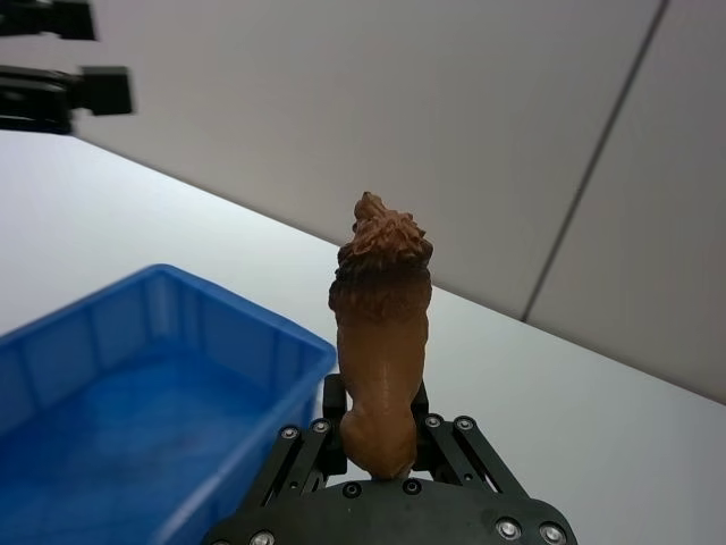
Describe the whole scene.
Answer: A black gripper at the bottom of the view holds a brown object with a rough, tufted top and a smoother lower part. To its left is an open blue plastic bin on a white surface, with a pale panelled wall behind. Some blurry black parts show in the upper left corner.
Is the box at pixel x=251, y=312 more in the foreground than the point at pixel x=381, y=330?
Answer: no
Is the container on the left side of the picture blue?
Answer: Yes, it's blue.
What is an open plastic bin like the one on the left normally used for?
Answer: Holding or sorting items
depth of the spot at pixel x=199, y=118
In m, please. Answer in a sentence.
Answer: The spot at pixel x=199, y=118 lies at roughly 0.642 metres from the camera.
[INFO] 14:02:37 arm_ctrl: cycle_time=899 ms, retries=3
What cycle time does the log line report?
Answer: The log line reports a cycle time of 899 ms.
